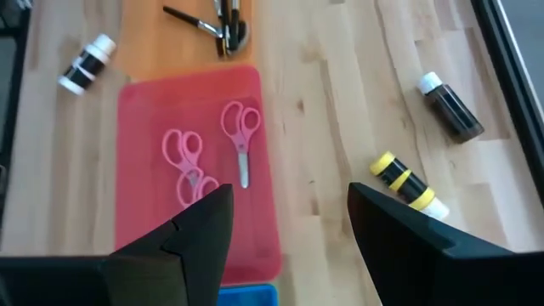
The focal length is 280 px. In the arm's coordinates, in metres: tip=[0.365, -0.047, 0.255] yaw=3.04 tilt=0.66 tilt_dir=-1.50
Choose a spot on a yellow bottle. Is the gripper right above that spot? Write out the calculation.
Yellow bottle: at (406, 184)
Going straight down, the gripper lands at: (305, 222)
Offset right in the picture ≈ 0.121 m
Offset up in the picture ≈ 0.043 m
Picture right, in the arm's axes = (cos(yaw), sin(yaw)) = (cos(3.04), sin(3.04)) = (-0.995, 0.101)
Picture up, in the arm's axes = (-sin(yaw), cos(yaw)) = (-0.101, -0.995)
Move = offset right · picture right + offset up · picture up = 0.121 · (-0.995, 0.101) + 0.043 · (-0.101, -0.995) = (-0.125, -0.031) m
Goal = tip + move = (0.365, -0.047) + (-0.125, -0.031) = (0.240, -0.078) m
Distance to move = √((-0.125)² + (-0.031)²) = 0.129 m
Lined up (within 0.02 m)? 0.129 ≥ 0.02, so no
